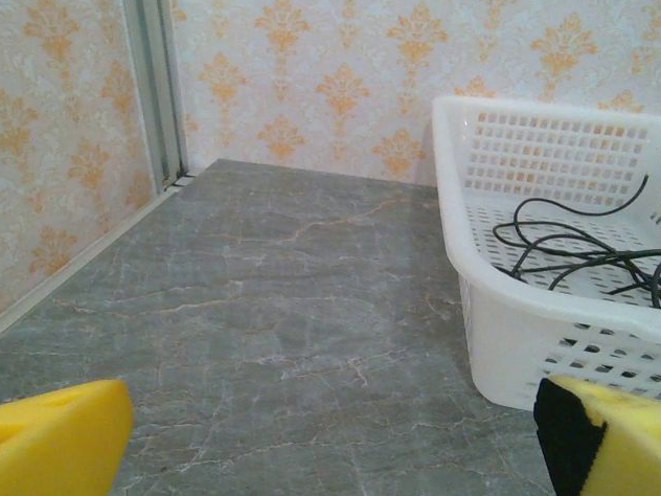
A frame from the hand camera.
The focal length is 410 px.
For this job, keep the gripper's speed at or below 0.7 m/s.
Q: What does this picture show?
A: A white basket holding black cables sits on a grey marble-patterned surface beside patterned wallpaper, with yellow gripper fingers at the lower corners.
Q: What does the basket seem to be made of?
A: The basket seems to be made of plastic.
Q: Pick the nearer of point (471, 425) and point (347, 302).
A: Point (471, 425).
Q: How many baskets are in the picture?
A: One basket
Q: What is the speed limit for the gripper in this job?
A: The gripper's speed limit is 0.7 m/s.
